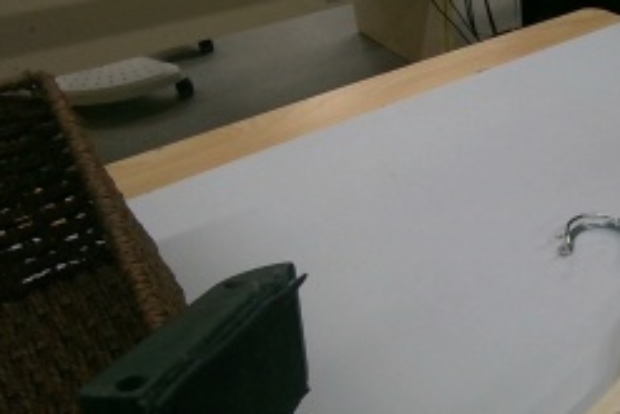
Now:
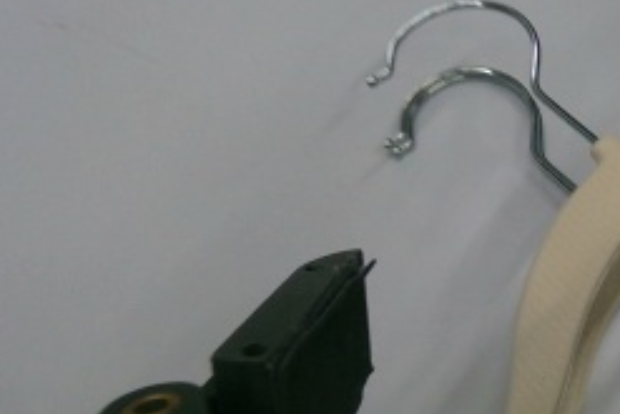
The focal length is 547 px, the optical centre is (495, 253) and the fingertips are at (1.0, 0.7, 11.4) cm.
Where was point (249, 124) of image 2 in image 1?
[485, 231]
